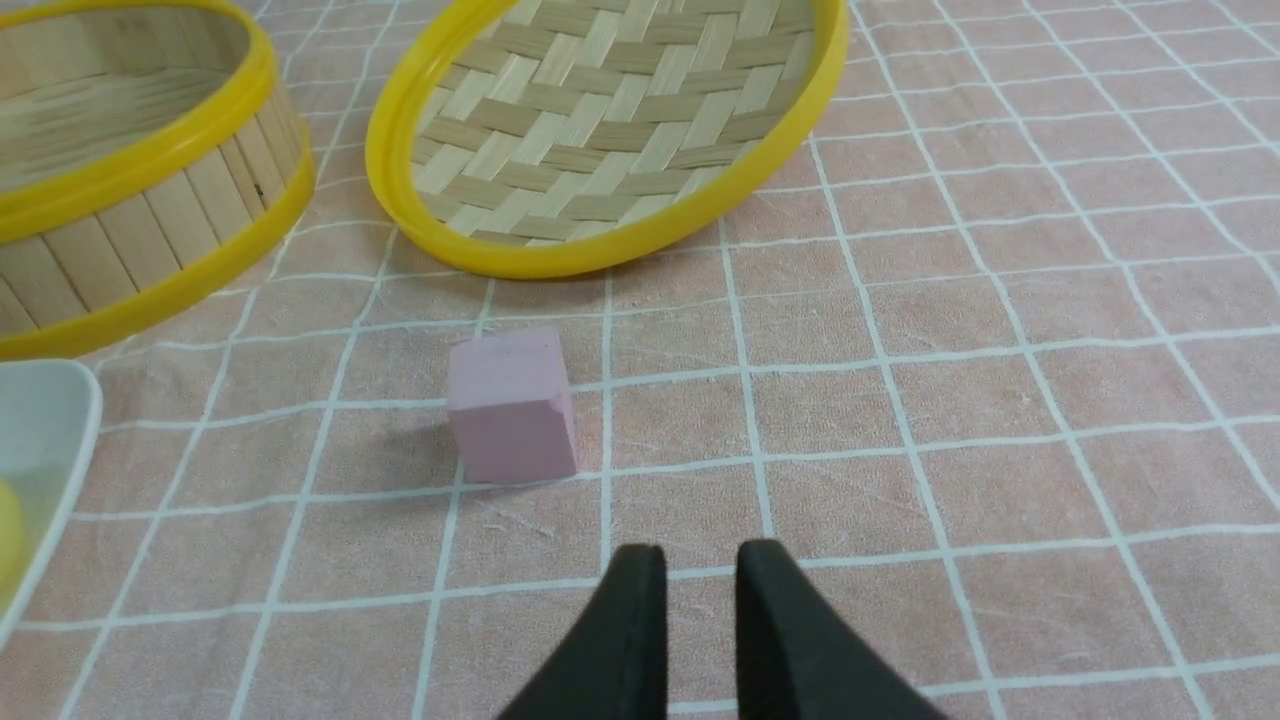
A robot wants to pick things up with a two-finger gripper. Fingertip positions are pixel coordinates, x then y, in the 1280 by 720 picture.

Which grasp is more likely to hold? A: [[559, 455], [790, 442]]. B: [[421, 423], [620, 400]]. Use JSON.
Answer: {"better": "B", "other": "finger_hits_object"}

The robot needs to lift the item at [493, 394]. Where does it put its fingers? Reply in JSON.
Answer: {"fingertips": [[433, 441], [607, 413]]}

